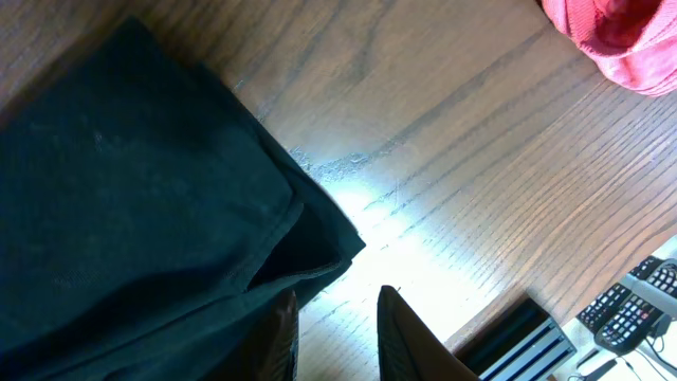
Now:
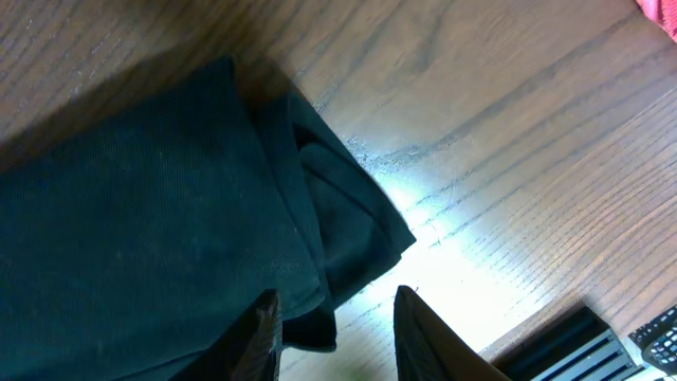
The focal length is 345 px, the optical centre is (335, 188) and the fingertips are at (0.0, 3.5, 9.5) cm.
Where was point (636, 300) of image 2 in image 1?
[573, 288]
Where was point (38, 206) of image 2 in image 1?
out of view
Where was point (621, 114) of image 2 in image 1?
[545, 118]
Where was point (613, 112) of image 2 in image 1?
[537, 116]
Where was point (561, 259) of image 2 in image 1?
[503, 255]
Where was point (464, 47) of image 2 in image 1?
[398, 57]
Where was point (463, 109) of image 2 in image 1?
[401, 117]
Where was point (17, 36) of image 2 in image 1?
out of view
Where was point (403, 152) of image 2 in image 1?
[346, 160]
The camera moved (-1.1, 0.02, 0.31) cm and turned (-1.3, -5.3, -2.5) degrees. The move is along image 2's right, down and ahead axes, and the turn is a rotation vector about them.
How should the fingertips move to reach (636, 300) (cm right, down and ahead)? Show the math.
Same point in image 1: (573, 288)
Lens distortion: small
Without the rotation = (573, 288) rotated by (1.3, 5.3, 2.5) degrees = (617, 298)
Disparity in x = 617 - 636 = -19 px
Pixels from centre = 617 - 335 = 282 px
Depth = (focal length * move right - pixels from centre * move ahead) / disparity = (345 * (-1.1) - 282 * 0.31) / (-19) = (-379.5 - 87.42) / (-19) = -466.92 / (-19) = 24.6 cm
Right of the camera ~ 21.8 cm
Down from the camera ~ 8.0 cm
From the fingertips = (right, down, depth) - fingertips = (21.8, 8.0, 24.6) - (0.0, 3.5, 9.5) = (21.8, 4.5, 15.1) cm
Between the fingers? no
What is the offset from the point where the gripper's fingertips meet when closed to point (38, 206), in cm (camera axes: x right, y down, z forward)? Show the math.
Same point in image 1: out of view, so can't triangulate
Depth ~ 14.6 cm
Right of the camera ~ -12.8 cm
Down from the camera ~ 0.8 cm
From the fingertips = (right, down, depth) - fingertips = (-12.8, 0.8, 14.6) - (0.0, 3.5, 9.5) = (-12.8, -2.7, 5.1) cm
Between the fingers? no
